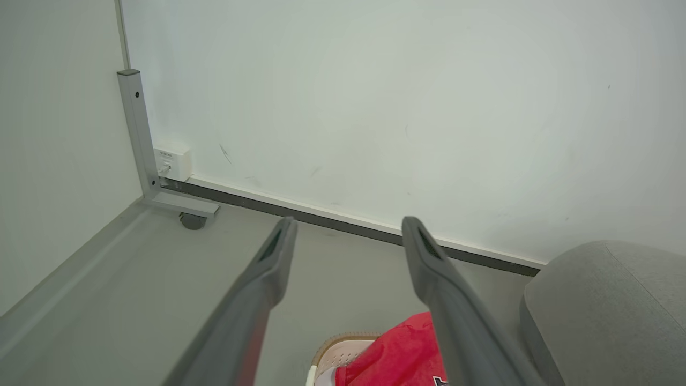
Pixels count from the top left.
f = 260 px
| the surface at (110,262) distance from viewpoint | 57 cm. |
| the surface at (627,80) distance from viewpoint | 53 cm. |
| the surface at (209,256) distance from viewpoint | 64 cm. |
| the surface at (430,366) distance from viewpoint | 39 cm. |
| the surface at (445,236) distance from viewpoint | 81 cm. |
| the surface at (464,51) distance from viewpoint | 54 cm. |
